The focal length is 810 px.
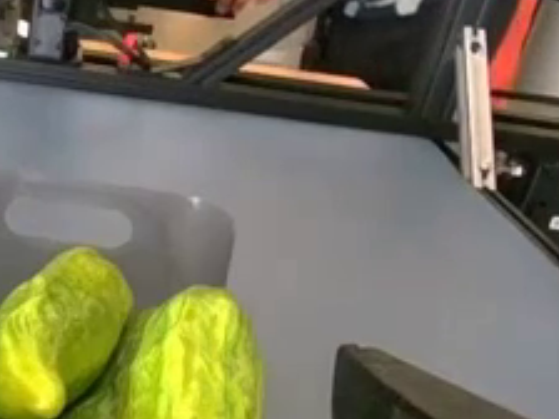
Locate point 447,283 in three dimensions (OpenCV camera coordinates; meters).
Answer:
(0.101, 0.047, 0.543)

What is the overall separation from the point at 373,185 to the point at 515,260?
119 mm

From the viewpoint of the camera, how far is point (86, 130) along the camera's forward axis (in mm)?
627

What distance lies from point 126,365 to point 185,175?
1.063 feet

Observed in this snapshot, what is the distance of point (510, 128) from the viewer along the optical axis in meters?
0.832

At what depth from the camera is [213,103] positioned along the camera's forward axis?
74.9 centimetres

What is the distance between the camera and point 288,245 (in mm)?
534

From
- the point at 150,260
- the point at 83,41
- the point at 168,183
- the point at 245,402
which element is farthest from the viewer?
the point at 83,41

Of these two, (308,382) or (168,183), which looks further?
(168,183)

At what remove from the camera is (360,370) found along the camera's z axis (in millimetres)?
102

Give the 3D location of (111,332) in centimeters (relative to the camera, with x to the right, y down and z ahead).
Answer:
(-6.3, 4.6, 29.6)

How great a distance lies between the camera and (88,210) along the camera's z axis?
0.363m

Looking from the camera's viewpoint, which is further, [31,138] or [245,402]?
[31,138]

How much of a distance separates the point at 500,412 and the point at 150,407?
0.179 metres

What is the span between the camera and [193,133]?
0.676 meters

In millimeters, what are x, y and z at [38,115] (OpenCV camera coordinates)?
(-193, -76, 632)

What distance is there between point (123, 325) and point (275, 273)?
19.4 cm

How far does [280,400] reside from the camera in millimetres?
383

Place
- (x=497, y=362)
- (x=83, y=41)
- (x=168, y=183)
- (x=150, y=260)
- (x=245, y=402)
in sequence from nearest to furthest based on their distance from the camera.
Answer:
1. (x=245, y=402)
2. (x=150, y=260)
3. (x=497, y=362)
4. (x=168, y=183)
5. (x=83, y=41)

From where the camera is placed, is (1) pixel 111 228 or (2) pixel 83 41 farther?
(2) pixel 83 41

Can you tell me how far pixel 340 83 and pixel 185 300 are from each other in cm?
58.9

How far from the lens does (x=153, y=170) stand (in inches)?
23.28

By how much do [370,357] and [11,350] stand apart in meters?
0.185
